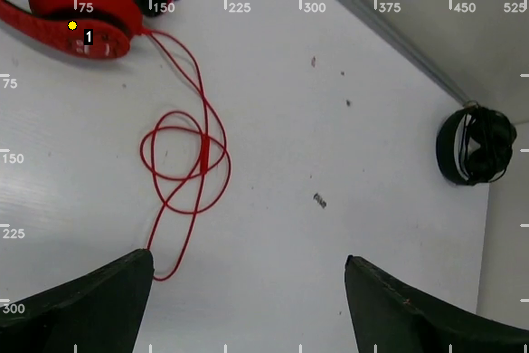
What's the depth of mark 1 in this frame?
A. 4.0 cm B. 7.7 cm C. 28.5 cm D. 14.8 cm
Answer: C. 28.5 cm
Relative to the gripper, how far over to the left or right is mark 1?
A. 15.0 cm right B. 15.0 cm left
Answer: B. 15.0 cm left
